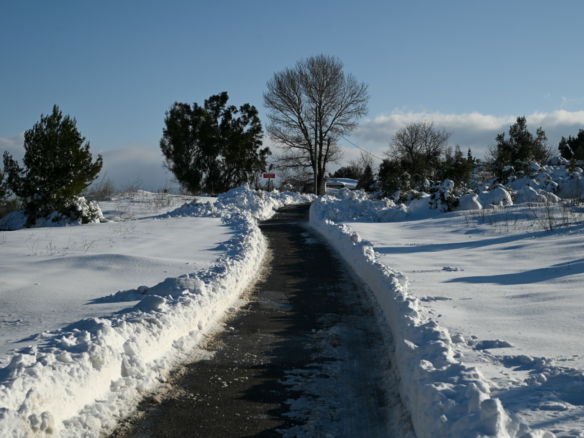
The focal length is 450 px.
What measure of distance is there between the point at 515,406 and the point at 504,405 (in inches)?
2.8

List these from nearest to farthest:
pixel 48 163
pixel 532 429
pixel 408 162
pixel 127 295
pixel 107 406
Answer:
pixel 532 429
pixel 107 406
pixel 127 295
pixel 48 163
pixel 408 162

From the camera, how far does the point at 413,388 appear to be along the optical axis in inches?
153

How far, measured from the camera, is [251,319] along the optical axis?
22.3ft

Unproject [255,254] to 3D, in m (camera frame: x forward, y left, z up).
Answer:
(11.36, 0.92, -0.87)

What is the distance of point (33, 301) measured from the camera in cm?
650

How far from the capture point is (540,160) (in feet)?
124

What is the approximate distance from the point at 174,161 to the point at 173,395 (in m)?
41.9

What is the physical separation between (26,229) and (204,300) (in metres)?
9.78

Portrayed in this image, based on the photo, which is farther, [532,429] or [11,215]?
[11,215]

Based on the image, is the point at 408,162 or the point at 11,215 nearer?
the point at 11,215

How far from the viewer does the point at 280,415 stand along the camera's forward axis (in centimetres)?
394

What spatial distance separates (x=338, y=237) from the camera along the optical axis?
13596 millimetres

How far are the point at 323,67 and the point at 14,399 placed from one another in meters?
44.4

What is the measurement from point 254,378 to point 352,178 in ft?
246

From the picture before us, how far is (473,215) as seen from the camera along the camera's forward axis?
57.0 ft

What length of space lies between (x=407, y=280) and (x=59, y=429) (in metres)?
5.71

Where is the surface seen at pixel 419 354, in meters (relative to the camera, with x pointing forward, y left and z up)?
(4.31, -1.22, -1.30)

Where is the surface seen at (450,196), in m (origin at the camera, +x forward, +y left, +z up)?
(19.53, -6.89, 0.96)

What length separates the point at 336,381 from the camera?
4.66 m

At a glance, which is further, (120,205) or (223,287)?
(120,205)

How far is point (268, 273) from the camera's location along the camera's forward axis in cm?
1000

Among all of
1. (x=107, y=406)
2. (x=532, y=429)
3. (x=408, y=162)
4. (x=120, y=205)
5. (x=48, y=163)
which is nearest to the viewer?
(x=532, y=429)
